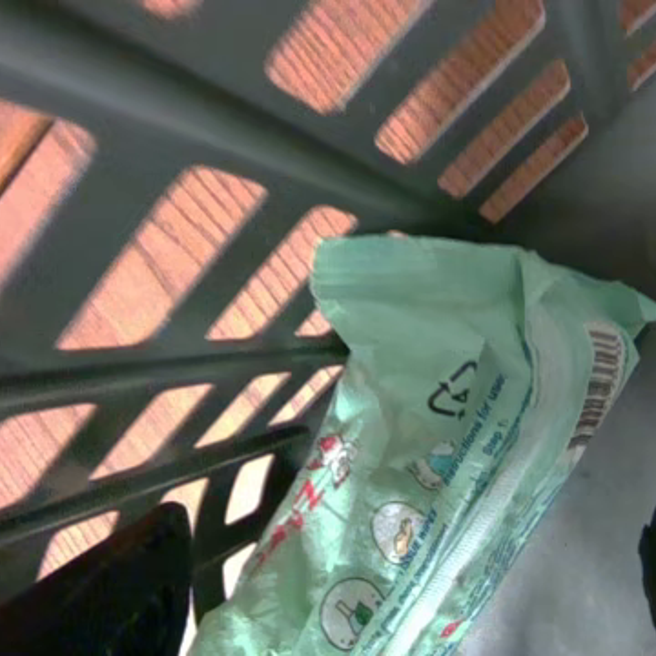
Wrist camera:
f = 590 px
Query: To centre the mint-green crinkled plastic packet near <487, 336> in the frame, would a right or left pan of the camera help?
A: left B: right
Result: B: right
Query: With x counting up from the image's left edge, would assigning the black barcode near <604, 383>'s x to the mint-green crinkled plastic packet near <487, 336> by mistake give an x that is too small or too large?
A: too small B: too large
Result: B: too large
Query: Suppose a toy car drives from the black barcode near <604, 383> straight to the photo's right side. Does it have to cross the middle of the photo?
A: no B: yes
Result: A: no
